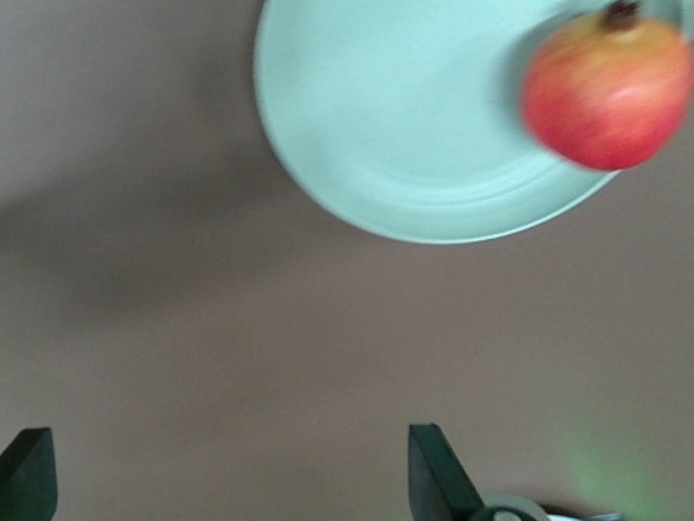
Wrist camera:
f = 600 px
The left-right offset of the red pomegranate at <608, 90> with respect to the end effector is 6.6 in to the right.
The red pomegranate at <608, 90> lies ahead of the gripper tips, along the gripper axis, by 4.8 in.
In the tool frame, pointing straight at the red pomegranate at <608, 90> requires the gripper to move up.
